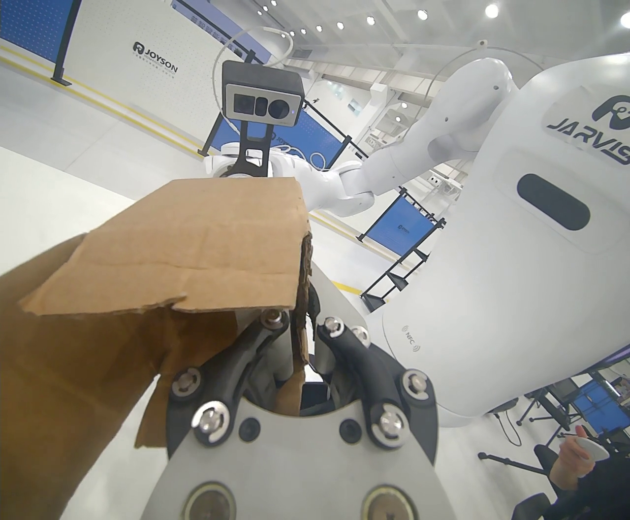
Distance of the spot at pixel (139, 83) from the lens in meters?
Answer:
2.14 m
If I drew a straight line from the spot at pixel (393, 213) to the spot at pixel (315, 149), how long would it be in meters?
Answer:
1.68 m
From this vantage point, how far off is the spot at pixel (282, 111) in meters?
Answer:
0.20 m
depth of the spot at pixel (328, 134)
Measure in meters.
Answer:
2.92 m
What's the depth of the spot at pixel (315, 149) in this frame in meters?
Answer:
3.02 m
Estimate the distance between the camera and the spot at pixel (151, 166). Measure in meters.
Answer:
1.94 m
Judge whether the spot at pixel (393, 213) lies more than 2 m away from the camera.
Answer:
Yes
